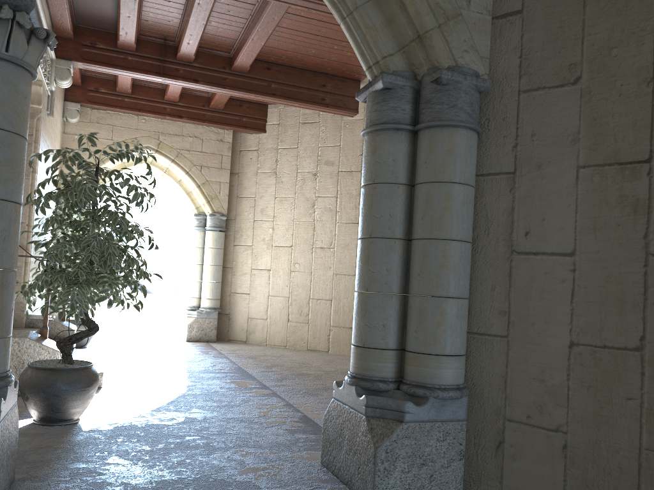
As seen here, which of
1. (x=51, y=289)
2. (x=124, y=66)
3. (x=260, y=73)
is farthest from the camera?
(x=260, y=73)

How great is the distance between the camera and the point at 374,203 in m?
2.40

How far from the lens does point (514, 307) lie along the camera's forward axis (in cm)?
231

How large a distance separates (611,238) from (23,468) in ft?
8.25

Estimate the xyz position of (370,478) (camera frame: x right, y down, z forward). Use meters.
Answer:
(0.17, 0.80, 2.18)

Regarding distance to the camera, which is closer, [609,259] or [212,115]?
[609,259]

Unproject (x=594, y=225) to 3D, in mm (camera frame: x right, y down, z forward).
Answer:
(1005, -172, 2127)

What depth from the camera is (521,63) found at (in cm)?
236

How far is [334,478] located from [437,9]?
6.63 ft

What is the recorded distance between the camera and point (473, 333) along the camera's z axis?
2418 millimetres

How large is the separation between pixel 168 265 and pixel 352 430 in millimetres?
7519

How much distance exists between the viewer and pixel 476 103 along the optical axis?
2.33 m

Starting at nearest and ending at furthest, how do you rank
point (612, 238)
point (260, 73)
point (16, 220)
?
point (16, 220)
point (612, 238)
point (260, 73)

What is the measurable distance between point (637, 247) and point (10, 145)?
221cm

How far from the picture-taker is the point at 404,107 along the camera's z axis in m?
2.38

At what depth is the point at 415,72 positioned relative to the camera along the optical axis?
7.87 feet

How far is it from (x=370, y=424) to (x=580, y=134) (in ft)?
4.56

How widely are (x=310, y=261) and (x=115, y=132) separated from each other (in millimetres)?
3009

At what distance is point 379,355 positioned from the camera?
2355 millimetres

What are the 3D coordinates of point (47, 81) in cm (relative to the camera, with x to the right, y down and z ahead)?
(-257, -174, 521)

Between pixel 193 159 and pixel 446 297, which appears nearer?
pixel 446 297

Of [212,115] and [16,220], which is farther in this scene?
[212,115]

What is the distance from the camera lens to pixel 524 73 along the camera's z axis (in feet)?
7.70
